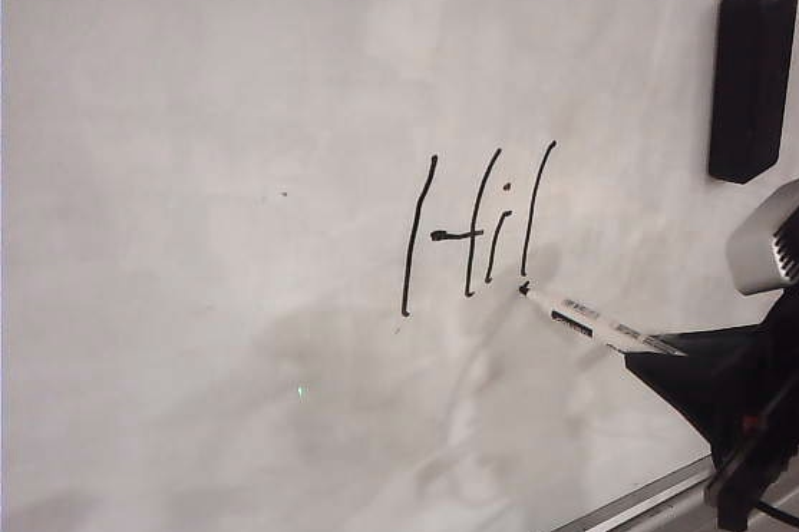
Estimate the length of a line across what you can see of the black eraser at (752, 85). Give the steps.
True span ≈ 4.8 cm
Endpoints: (713, 81), (786, 89)
Span in pixels = √((786 − 713)² + (89 − 81)²) = 73 px
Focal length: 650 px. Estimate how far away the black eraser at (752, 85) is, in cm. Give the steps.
Distance = focal length × true span / span in pixels = 650 × 4.8 / 73 = 42.7 cm
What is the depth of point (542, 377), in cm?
45.0
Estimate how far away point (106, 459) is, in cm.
27.7
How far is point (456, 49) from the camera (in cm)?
30.3
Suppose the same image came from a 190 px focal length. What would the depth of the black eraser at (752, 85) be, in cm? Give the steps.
Distance = focal length × true span / span in pixels = 190 × 4.8 / 73 = 12.5 cm
